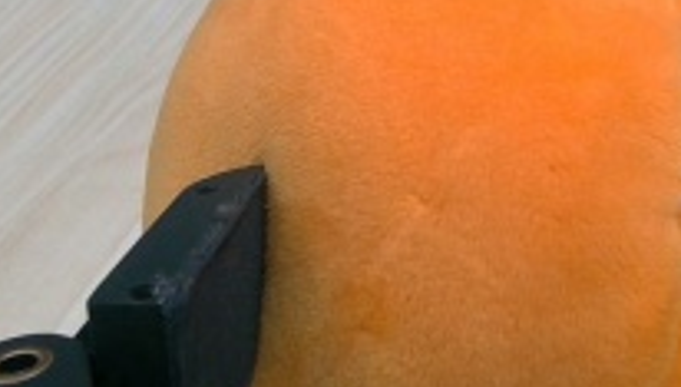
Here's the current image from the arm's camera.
Prompt: Is the point at 358,193 nearer the camera than the point at 57,196, or is it the reverse?
Response: point at 358,193

Prompt: In this image, is the plush at 487,183 over 17 cm away from the camera?
Response: no

Prompt: Who is nearer to the camera, the point at 190,130 or the point at 74,160?
Response: point at 190,130

Prompt: Tell me the distance between the camera and the point at 143,385. Answer in centimeters.
Response: 6.8

Prompt: How far away does the point at 477,34 sit from the point where this was shot? Answer in centimeters.
Response: 8.8

